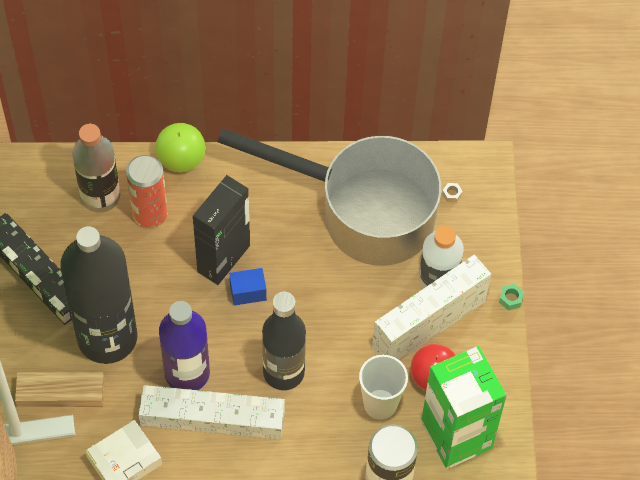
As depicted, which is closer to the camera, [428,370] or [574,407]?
[428,370]

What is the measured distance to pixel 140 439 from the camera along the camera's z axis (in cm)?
267.6

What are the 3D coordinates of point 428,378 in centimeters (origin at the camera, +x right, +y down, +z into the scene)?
(14.6, 18.7, 258.8)

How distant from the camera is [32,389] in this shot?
271.4 cm

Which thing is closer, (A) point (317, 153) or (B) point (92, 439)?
(B) point (92, 439)

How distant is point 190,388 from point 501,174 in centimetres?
58.7

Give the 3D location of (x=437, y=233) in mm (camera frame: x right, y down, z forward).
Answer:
(167, -9, 2717)

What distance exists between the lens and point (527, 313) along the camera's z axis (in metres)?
3.481

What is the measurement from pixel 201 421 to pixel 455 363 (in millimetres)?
378

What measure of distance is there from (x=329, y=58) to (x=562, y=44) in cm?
72.7

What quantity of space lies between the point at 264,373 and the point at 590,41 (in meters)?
1.320

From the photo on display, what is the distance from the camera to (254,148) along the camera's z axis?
2798mm

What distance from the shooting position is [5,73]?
3.219 m

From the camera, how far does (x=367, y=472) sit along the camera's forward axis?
8.671 feet

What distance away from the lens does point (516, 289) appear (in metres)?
2.807

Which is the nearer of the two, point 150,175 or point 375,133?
point 150,175

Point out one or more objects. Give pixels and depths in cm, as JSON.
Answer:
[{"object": "can", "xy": [147, 191], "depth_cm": 275.9}, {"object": "box", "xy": [212, 412], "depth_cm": 268.3}]

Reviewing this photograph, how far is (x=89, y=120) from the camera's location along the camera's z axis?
3.358 metres
